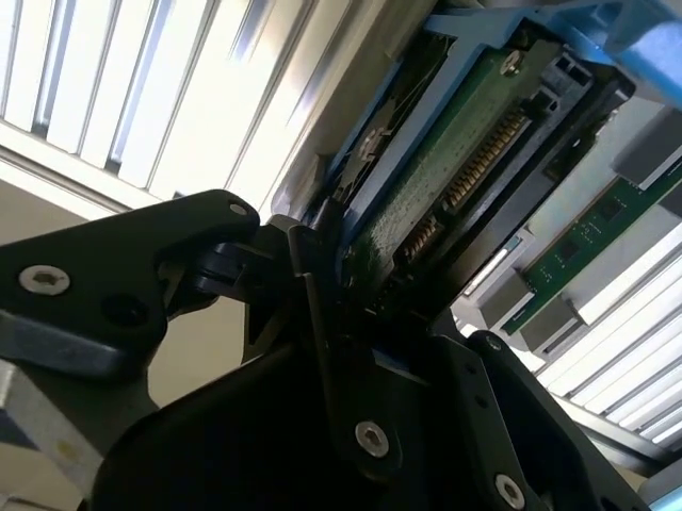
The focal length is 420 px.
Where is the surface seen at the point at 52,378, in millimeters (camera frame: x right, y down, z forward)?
(-43, 19, 63)

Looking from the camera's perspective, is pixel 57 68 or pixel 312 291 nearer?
pixel 312 291

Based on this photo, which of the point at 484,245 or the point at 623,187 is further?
the point at 623,187

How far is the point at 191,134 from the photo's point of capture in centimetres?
22.9

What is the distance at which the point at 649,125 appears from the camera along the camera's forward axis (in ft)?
0.682

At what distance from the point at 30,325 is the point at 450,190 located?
86mm

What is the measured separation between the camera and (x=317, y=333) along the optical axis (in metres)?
0.085

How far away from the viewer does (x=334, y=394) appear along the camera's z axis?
7.2 centimetres

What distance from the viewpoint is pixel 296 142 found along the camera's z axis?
0.749 ft

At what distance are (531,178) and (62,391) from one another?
0.094 meters

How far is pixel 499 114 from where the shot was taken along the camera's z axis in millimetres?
93

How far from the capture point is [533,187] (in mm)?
91

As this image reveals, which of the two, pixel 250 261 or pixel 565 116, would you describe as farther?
pixel 250 261

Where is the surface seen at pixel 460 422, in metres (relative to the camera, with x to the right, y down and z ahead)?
(0.023, 0.032, 0.079)

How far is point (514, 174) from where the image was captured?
91 millimetres

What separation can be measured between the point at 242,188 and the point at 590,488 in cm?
21.2

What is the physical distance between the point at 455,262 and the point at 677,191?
18.8 cm

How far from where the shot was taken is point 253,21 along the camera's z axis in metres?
0.198

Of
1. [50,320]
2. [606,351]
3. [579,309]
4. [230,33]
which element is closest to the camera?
[50,320]

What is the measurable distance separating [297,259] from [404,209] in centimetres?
3.2

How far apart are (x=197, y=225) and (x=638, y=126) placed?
0.222m

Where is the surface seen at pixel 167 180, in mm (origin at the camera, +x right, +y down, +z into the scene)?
(-99, -42, 244)

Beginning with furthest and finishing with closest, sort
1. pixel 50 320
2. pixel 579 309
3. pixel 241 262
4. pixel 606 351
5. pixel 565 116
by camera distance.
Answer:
pixel 606 351
pixel 579 309
pixel 241 262
pixel 565 116
pixel 50 320
